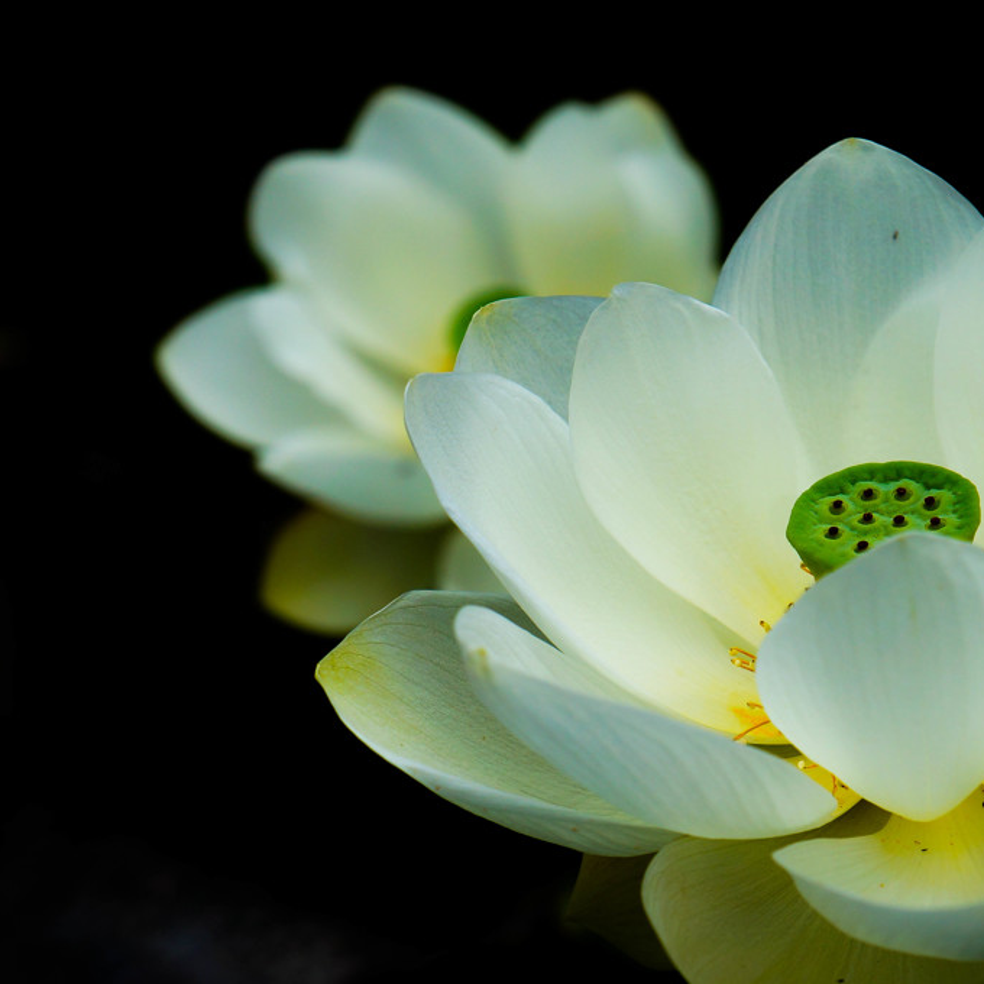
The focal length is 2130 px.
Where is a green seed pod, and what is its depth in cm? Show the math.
Location: (877, 510)
Edge pixels: (789, 530), (977, 489)
Apparent size = sqrt((977 - 789)^2 + (530 - 489)^2) = 192 px
Physical size: about 3.3 cm
Depth = focal length * physical size / apparent size = 2130 * 3.3 / 192 = 36.6 cm
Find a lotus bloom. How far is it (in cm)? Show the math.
Location: (413, 307)
Edge pixels: (261, 468), (617, 99)
Apparent size = sqrt((617 - 261)^2 + (468 - 99)^2) = 513 px
Physical size: about 14.5 cm
Depth = focal length * physical size / apparent size = 2130 * 14.5 / 513 = 60.2 cm
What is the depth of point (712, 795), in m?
0.316
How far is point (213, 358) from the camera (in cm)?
60.2
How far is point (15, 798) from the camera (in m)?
0.460
